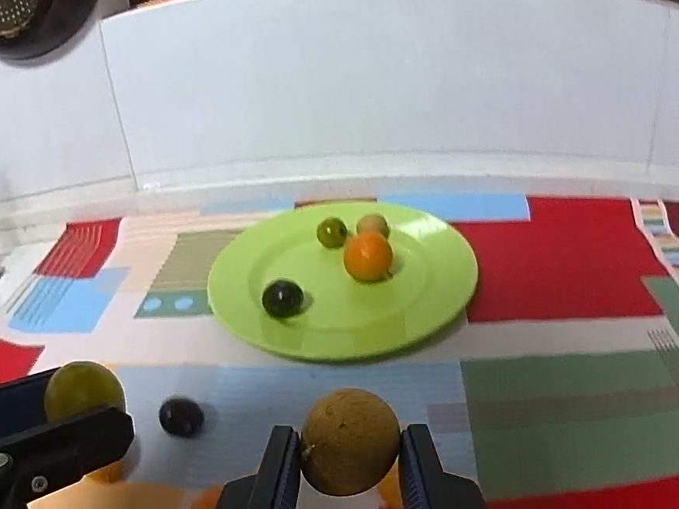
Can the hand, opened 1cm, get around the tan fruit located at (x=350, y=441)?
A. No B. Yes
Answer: A
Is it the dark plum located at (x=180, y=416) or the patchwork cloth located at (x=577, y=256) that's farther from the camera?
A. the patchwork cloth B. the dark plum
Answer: A
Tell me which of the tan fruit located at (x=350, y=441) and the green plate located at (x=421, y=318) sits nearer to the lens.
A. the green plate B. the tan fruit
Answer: B
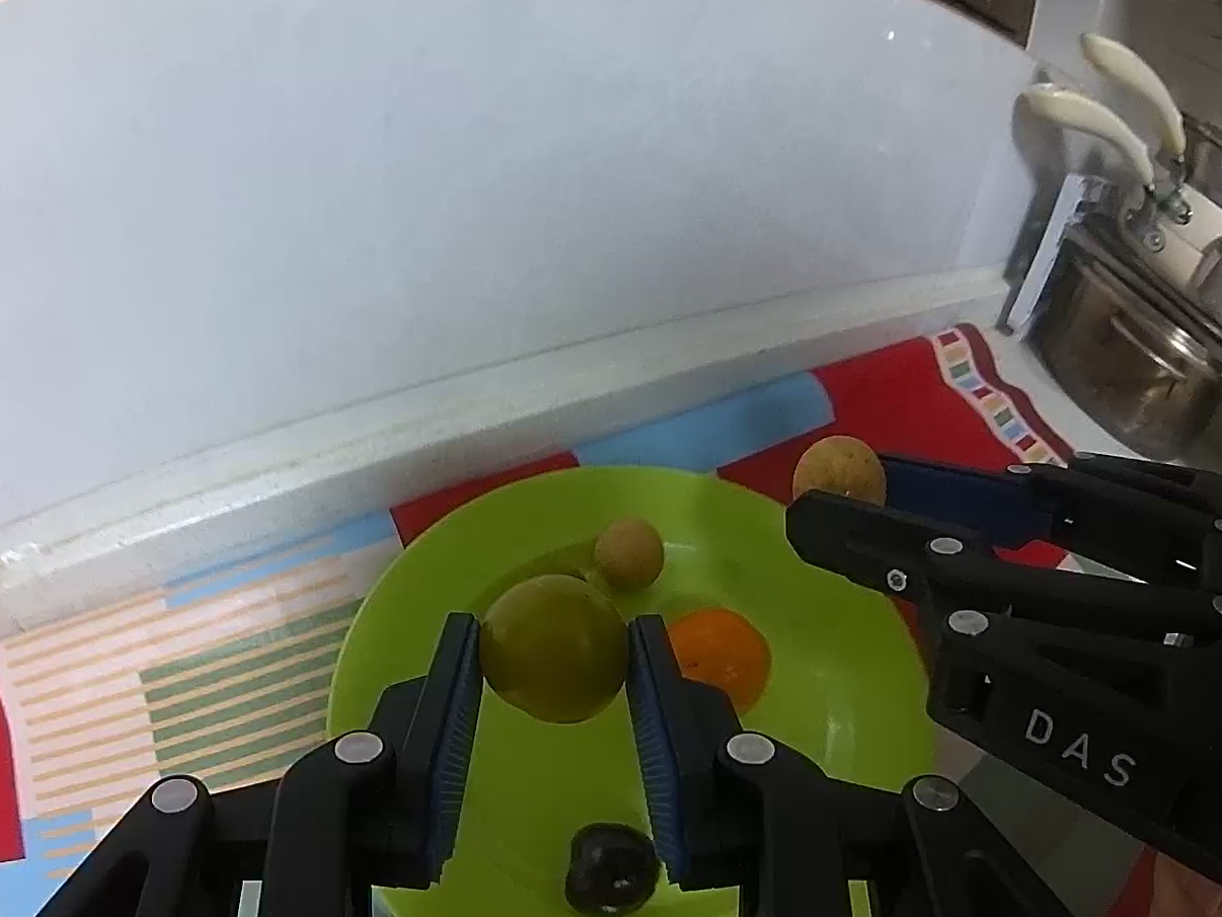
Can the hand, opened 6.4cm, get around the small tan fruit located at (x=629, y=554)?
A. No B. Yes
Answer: B
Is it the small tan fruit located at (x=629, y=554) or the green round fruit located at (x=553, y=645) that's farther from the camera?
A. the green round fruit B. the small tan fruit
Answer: B
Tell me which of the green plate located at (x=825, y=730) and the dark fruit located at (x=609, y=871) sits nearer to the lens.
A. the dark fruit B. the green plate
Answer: A
